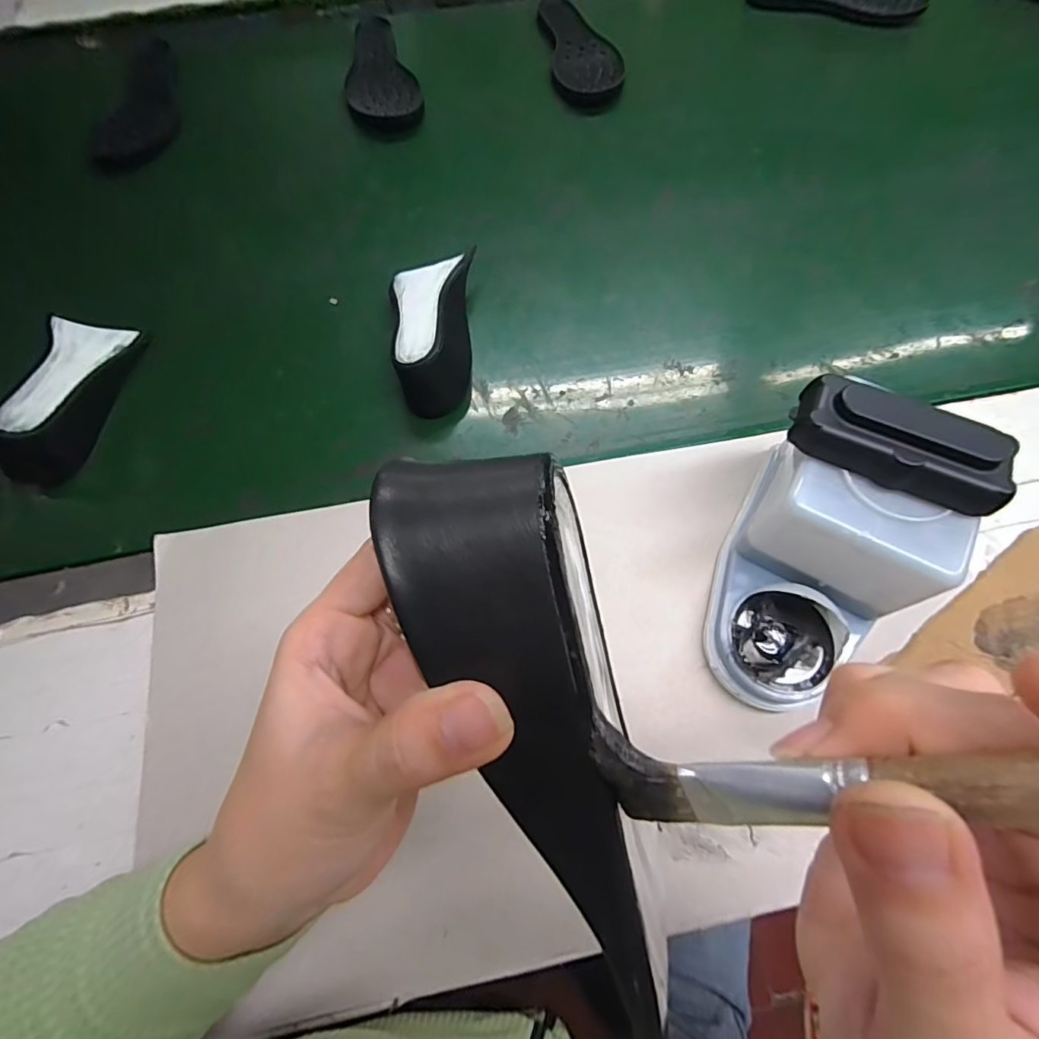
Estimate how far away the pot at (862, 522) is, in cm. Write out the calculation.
Endpoints: (928, 403), (760, 710)
Real span ≈ 21.0 cm
Span in the image = √((928 − 760)² + (710 − 403)²) = 350 px
Focal length ≈ 510 px
Distance from the camera = focal length × real span ÷ span in the image = 510 × 21.0 ÷ 350 = 30.6 cm
